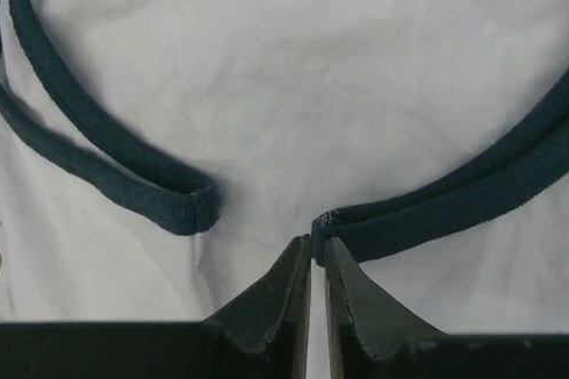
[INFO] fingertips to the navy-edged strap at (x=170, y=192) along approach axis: 1.2 inches
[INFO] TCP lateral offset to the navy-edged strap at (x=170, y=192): left: 2.2 inches
